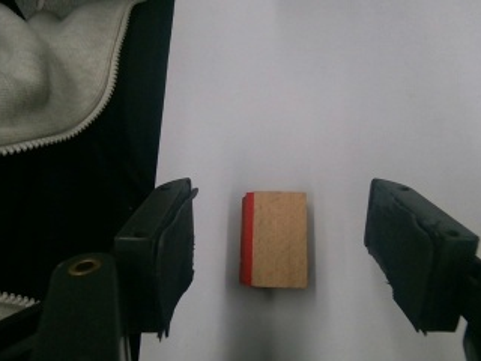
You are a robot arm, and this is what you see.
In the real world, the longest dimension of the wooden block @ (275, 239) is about 3.5cm.
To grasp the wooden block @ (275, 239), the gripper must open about 2.5cm.
